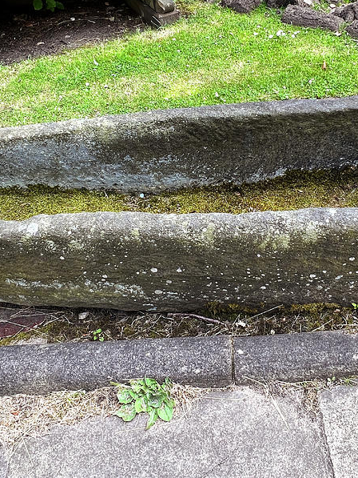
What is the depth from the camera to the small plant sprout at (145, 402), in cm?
196.7
